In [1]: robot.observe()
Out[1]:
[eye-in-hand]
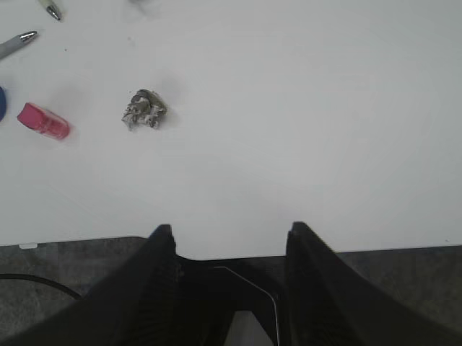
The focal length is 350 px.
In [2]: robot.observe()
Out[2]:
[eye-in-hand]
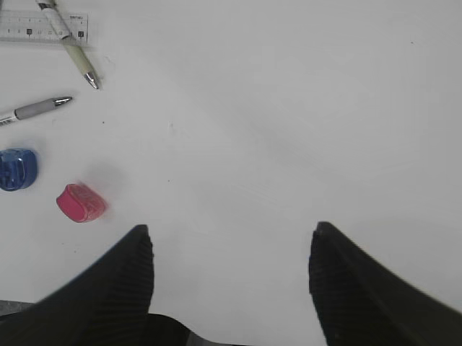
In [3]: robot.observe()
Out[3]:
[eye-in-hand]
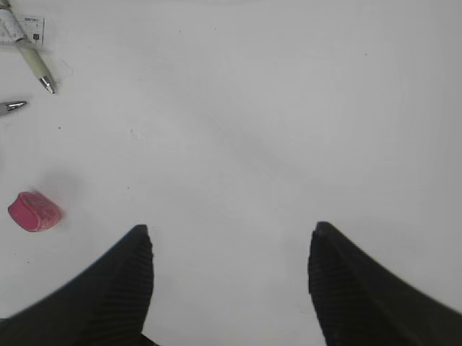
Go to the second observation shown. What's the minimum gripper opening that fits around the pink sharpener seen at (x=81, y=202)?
approx. 4.0 cm
